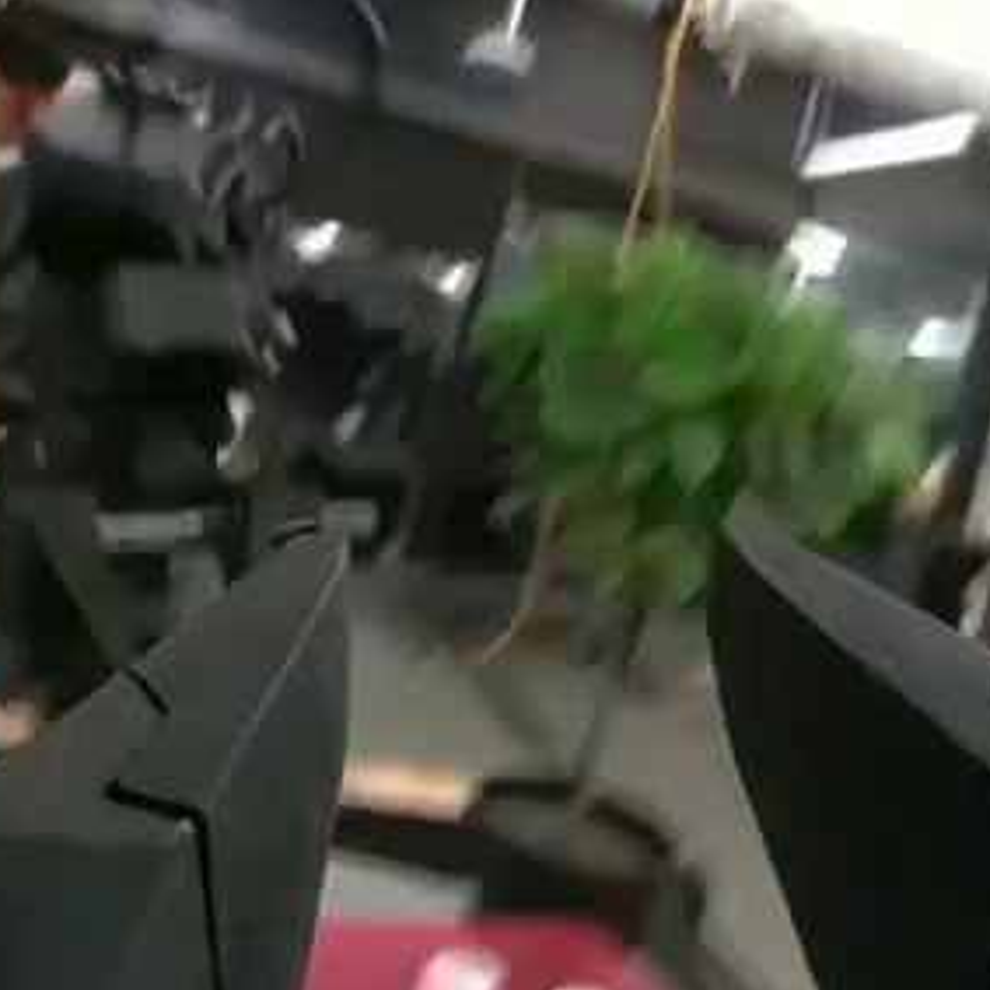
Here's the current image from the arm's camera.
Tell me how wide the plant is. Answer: 0.177 m.
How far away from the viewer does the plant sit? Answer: 0.506 m.
